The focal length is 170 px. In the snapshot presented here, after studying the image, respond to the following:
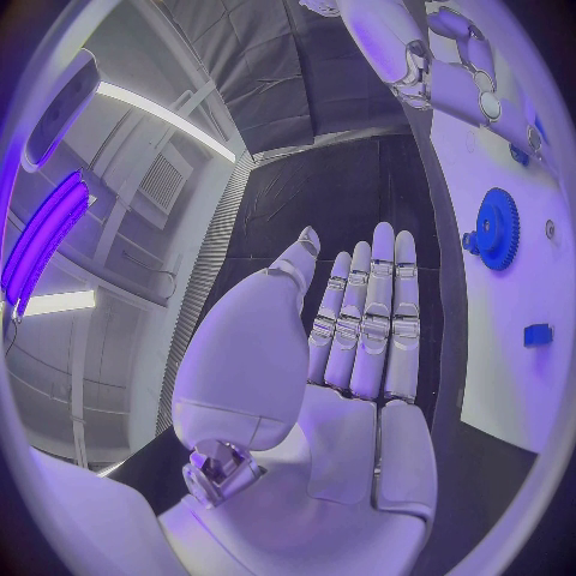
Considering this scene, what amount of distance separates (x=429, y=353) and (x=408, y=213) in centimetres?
46.9

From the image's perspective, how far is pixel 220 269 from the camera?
45.88 inches

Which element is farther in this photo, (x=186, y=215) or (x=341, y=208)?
(x=186, y=215)

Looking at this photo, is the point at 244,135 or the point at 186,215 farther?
the point at 186,215

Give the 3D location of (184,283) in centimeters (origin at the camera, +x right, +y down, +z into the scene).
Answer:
(-104.3, -3.9, 140.1)

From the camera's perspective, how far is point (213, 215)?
1631 millimetres

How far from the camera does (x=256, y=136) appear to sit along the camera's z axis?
43.58 inches

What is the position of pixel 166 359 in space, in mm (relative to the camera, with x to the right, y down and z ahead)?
(-1163, 528, 1210)

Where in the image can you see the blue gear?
[495, 227]

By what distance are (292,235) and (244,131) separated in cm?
91.5

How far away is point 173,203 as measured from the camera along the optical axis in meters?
1.506

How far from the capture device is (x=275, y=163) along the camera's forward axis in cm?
124.9

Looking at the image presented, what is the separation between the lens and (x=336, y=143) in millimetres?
932

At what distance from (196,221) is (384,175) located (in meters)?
1.819

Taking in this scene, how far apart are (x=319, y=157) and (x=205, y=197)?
4.679 feet

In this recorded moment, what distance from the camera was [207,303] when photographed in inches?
44.57

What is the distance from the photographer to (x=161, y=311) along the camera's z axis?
139.9cm

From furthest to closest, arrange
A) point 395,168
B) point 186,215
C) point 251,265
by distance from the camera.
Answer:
point 186,215
point 251,265
point 395,168
